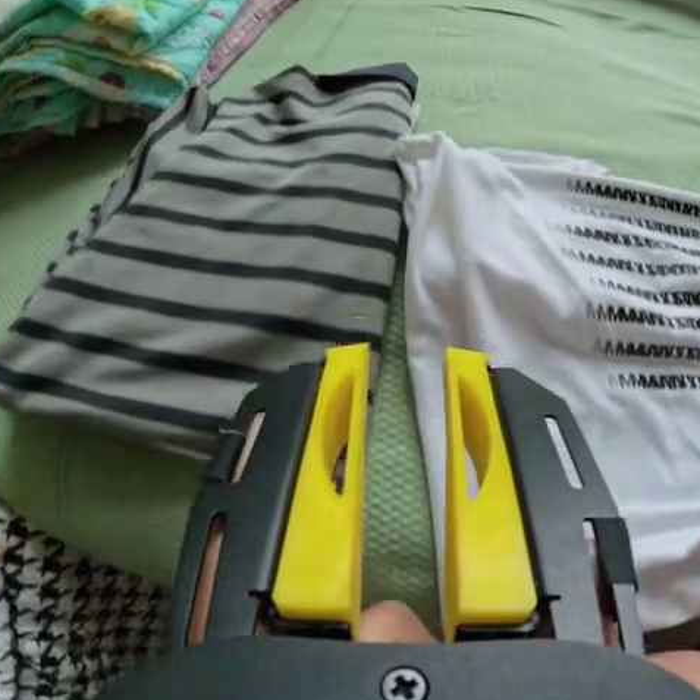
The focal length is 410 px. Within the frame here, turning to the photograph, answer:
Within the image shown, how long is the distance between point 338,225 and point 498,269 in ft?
0.442

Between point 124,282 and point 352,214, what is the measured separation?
0.636 feet

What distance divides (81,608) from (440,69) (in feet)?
2.766

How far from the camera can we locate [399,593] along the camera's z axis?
0.269 meters

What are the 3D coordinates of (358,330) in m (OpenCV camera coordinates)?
(0.006, -0.015, 0.310)

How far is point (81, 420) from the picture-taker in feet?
0.875

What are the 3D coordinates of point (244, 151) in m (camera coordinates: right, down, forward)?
(-0.108, -0.193, 0.378)

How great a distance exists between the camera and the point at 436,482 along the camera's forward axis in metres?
0.275

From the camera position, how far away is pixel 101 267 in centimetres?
30.6

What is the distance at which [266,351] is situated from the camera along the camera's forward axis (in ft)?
0.980

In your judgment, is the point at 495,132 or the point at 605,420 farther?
the point at 495,132

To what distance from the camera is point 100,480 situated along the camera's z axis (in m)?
0.300

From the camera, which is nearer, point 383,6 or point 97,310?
point 97,310

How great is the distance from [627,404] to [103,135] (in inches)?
29.72

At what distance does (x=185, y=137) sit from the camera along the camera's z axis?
400mm

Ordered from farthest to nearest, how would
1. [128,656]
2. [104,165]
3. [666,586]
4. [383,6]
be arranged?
1. [383,6]
2. [104,165]
3. [128,656]
4. [666,586]

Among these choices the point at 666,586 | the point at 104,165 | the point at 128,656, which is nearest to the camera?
the point at 666,586

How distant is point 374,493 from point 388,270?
173mm

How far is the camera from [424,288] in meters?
0.327

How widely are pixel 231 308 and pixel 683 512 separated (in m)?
0.390

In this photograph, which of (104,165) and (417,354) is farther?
(104,165)

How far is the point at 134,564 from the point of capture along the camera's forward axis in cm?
30.3

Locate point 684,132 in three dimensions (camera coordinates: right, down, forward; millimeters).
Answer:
(494, -347, 443)
